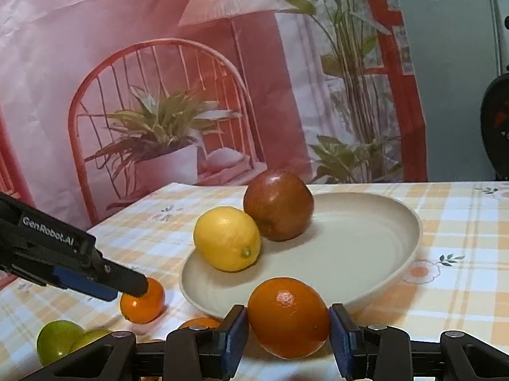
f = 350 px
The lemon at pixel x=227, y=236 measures 5 centimetres across.
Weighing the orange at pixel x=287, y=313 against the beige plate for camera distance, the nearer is the orange.
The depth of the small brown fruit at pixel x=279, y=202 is 31 centimetres.
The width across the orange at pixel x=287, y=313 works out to 3 centimetres.
